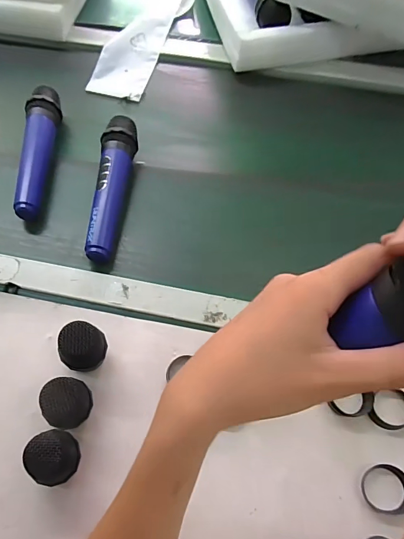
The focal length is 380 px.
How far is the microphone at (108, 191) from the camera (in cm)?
47.9
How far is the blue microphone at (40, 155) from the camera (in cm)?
51.0
